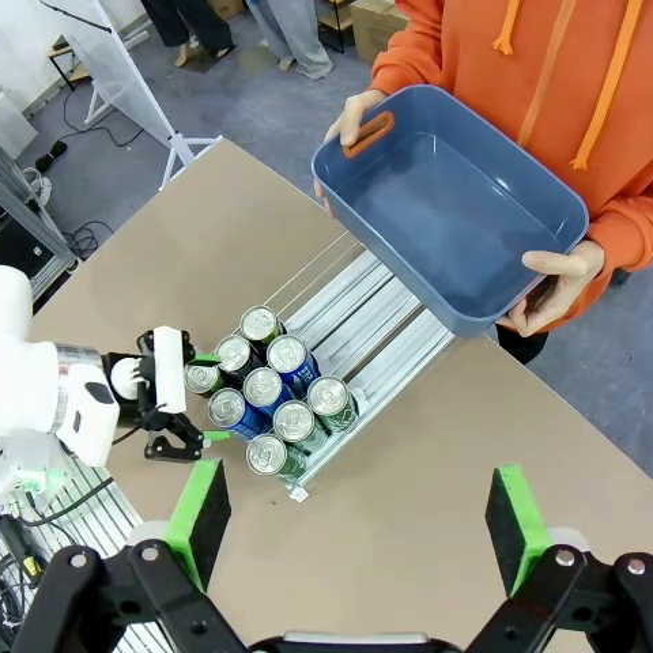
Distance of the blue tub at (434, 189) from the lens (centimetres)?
61.1 cm

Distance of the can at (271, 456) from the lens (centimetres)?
57.8 cm

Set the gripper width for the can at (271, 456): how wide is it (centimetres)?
4.5 cm

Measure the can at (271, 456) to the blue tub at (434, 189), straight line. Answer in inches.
15.6 in

